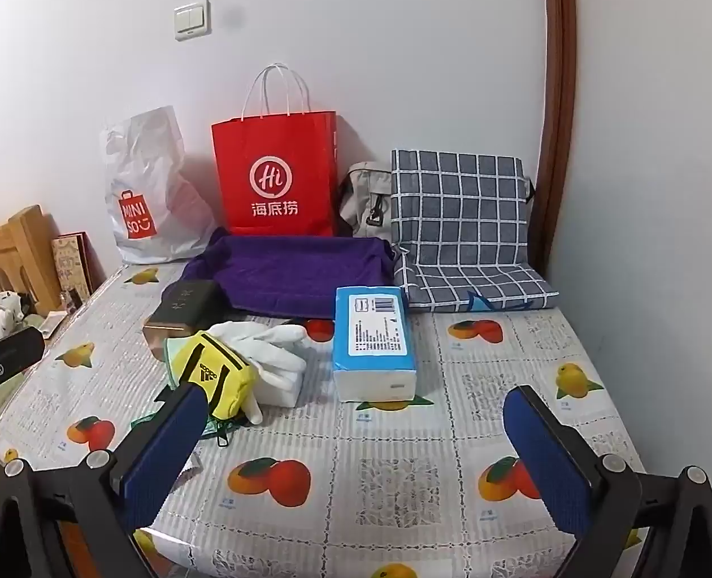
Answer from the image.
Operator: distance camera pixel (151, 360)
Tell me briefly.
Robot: 439 mm, roughly.
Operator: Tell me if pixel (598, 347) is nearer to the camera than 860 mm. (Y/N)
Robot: Y
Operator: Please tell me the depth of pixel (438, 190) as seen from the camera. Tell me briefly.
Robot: 592 mm, roughly.
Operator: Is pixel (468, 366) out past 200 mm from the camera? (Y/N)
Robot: Y
